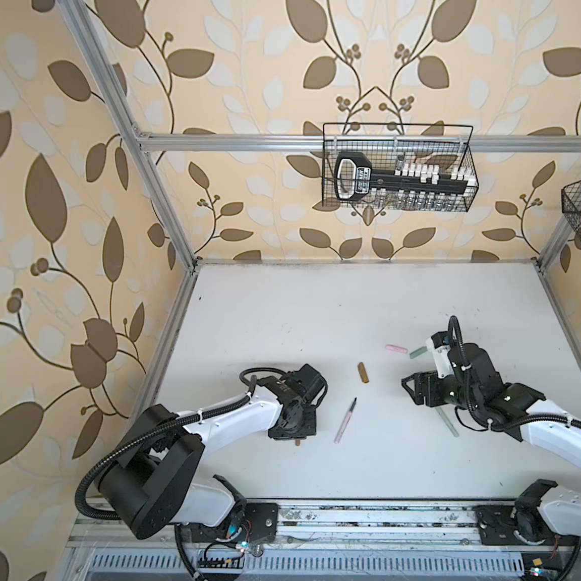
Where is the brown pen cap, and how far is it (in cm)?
(364, 375), 96.1 cm
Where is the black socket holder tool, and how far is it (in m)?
(405, 186), 0.855 m
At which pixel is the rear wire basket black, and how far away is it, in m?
(368, 166), 0.828 m
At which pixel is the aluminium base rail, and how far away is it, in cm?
(314, 538), 73.8 cm
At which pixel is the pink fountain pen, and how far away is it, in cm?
(345, 423), 88.3 cm
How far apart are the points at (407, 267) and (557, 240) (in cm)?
47.0
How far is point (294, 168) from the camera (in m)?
1.004
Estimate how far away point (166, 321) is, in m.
1.140
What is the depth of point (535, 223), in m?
1.132
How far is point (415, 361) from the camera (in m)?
0.999
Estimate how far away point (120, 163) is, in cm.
91.1
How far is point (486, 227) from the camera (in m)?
1.142
